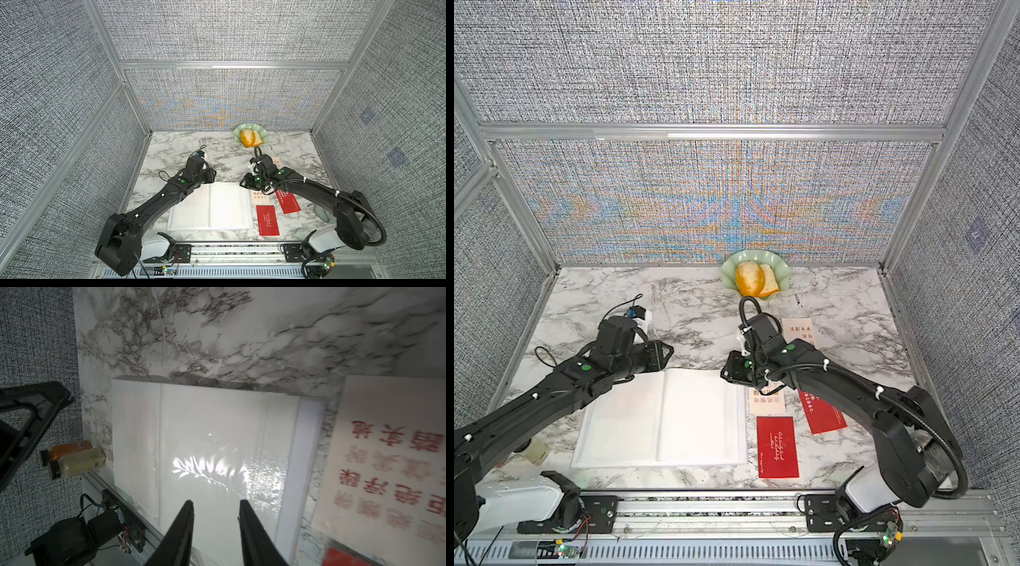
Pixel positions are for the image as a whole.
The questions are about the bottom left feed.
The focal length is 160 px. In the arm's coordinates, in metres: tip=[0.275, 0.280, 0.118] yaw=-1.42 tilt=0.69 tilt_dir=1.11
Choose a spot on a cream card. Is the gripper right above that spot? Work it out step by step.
Cream card: pixel (386, 456)
Where the gripper would land: (267, 463)
Offset right in the image ≈ 0.095 m
Offset up in the image ≈ 0.021 m
Image right, in the arm's axes = (cos(yaw), sin(yaw)) = (cos(-1.42), sin(-1.42)) = (0.150, -0.989)
Image up, in the arm's axes = (-sin(yaw), cos(yaw)) = (0.989, 0.150)
Move = offset right · image right + offset up · image up = 0.095 · (0.150, -0.989) + 0.021 · (0.989, 0.150) = (0.035, -0.091) m
Goal = tip + move = (0.275, 0.280) + (0.035, -0.091) = (0.310, 0.189) m
Distance to move = √(0.035² + (-0.091)²) = 0.097 m
Lined up (within 0.02 m)? 0.097 ≥ 0.02, so no
